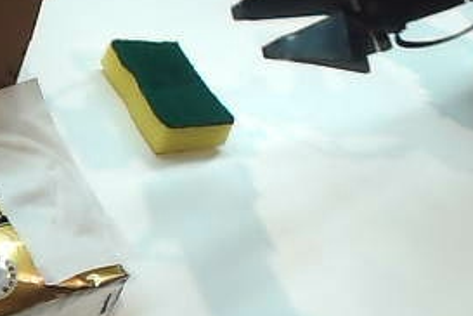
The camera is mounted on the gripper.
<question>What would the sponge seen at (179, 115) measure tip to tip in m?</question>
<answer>0.109</answer>
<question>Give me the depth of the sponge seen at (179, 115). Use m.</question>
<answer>0.605</answer>
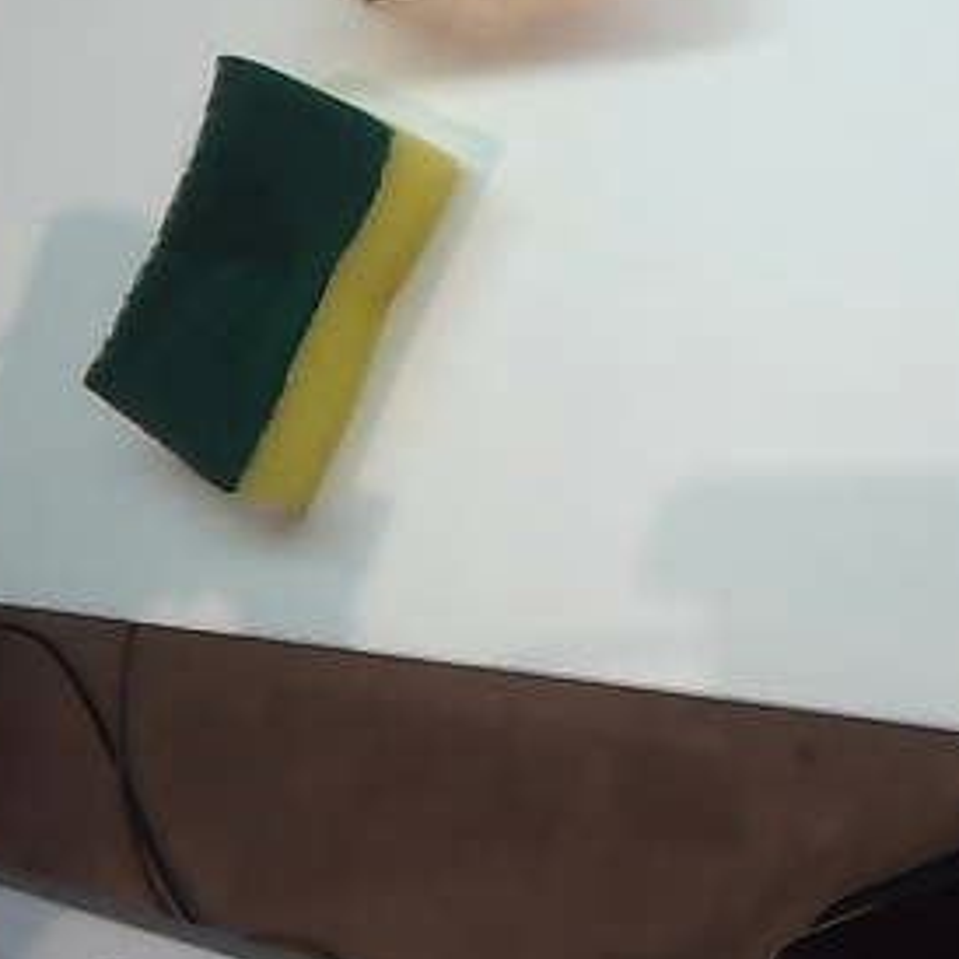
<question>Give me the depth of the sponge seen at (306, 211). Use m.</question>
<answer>0.406</answer>
